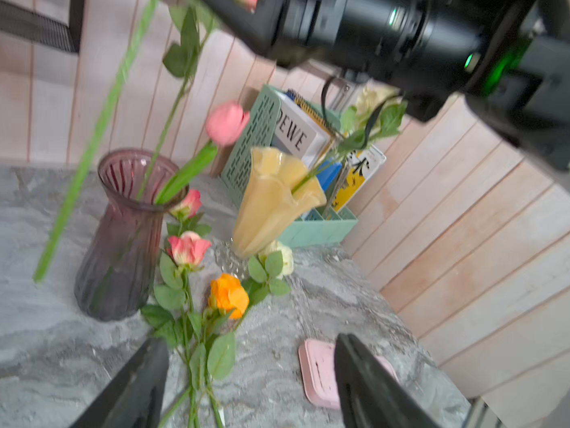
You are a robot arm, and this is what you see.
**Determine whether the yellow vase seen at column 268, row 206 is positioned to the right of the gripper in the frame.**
yes

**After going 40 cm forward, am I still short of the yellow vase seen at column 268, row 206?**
no

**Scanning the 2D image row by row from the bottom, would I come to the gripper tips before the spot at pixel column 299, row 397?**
no

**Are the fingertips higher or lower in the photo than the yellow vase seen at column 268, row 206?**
lower

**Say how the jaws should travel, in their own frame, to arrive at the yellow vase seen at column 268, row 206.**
2.9 cm right, 13.3 cm down and 31.8 cm forward

